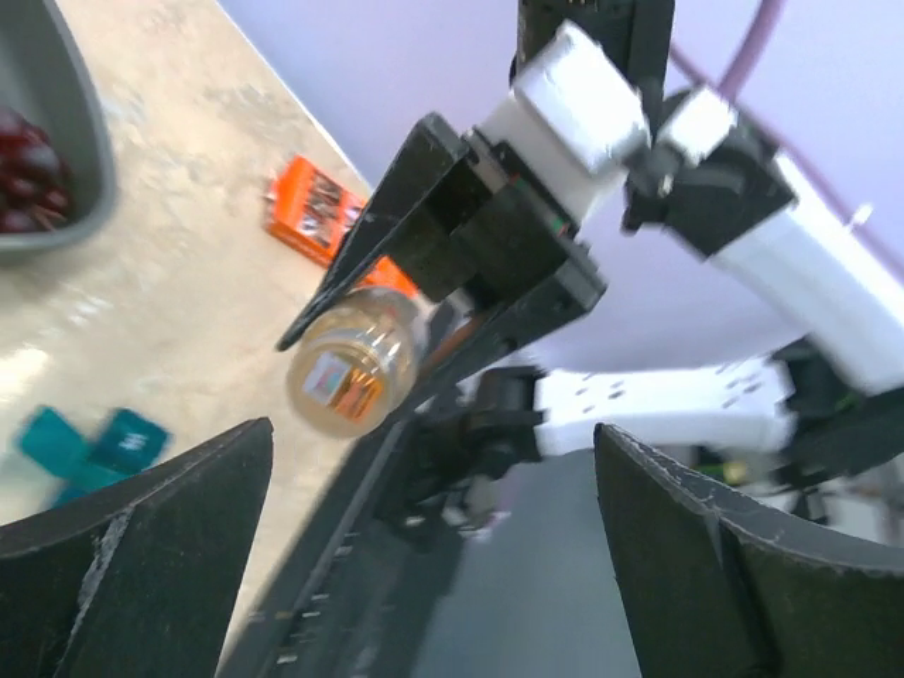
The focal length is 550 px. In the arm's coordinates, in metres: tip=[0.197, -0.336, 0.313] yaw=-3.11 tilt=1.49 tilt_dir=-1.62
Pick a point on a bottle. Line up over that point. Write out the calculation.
Bottle: pixel (353, 373)
Going straight down, the gripper lands at: (69, 590)
Offset right in the image ~ 0.003 m
Offset up in the image ~ 0.040 m
Image right, in the arm's axes = (cos(yaw), sin(yaw)) = (cos(-3.11), sin(-3.11)) = (-1.000, -0.032)
Image up, in the arm's axes = (-sin(yaw), cos(yaw)) = (0.032, -1.000)
Move = offset right * image right + offset up * image up = 0.003 * (-1.000, -0.032) + 0.040 * (0.032, -1.000) = (-0.002, -0.040) m
Target = tip + move = (0.197, -0.336) + (-0.002, -0.040) = (0.195, -0.376) m
Length of the move = sqrt((-0.002)**2 + (-0.040)**2) = 0.040 m
Lined up to begin with (within 0.02 m)? 0.040 >= 0.02, so no
